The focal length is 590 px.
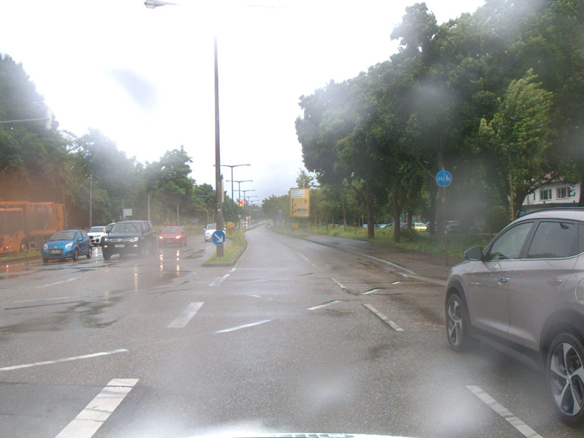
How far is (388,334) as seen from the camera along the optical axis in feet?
27.1

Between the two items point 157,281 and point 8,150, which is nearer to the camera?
point 157,281

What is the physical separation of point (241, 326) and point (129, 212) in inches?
2521

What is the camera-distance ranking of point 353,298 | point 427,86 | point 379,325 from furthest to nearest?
point 427,86, point 353,298, point 379,325

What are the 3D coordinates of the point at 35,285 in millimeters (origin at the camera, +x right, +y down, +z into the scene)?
(-6817, 1693, 15528)

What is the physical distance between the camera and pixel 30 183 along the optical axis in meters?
68.1

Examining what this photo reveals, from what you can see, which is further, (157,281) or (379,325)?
(157,281)

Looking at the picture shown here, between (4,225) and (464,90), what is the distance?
2710 cm

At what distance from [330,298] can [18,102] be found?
2673 inches

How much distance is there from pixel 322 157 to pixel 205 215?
2435cm

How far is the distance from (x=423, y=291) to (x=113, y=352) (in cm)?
872

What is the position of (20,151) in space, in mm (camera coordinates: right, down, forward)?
(-31001, -7344, 66593)

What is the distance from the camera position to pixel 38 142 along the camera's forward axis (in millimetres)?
67574

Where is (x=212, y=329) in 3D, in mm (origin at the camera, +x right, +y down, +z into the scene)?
(-1149, 1521, 8470)

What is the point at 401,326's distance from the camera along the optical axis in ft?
29.3

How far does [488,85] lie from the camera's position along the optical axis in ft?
97.3

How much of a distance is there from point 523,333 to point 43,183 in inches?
2846

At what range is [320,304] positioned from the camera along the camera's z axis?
11356 mm

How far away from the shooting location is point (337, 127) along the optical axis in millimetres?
40363

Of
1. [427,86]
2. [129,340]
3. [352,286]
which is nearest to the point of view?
[129,340]

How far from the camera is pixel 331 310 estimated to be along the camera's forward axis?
34.2 ft

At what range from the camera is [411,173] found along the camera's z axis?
116 ft
